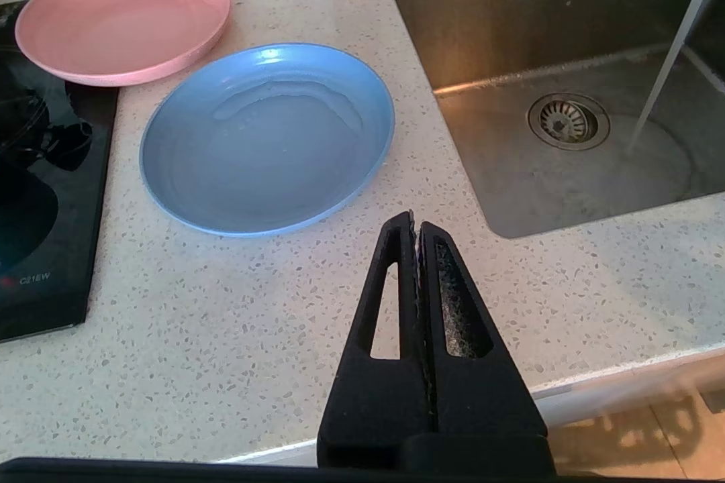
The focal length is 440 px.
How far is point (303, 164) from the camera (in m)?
0.357
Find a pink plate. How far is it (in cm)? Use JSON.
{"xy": [104, 42], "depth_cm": 45.5}
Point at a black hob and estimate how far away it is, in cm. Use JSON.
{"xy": [17, 245], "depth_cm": 32.9}
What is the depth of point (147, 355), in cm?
28.6
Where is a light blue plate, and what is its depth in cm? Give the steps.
Location: (268, 138)
Opposite edges: (141, 168), (393, 112)
Apparent size = sqrt((393 - 141)**2 + (168 - 112)**2) = 258 px
True size ~ 19.9 cm
Depth = focal length * true size / apparent size = 440 * 19.9 / 258 = 33.9 cm
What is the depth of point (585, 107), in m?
0.683
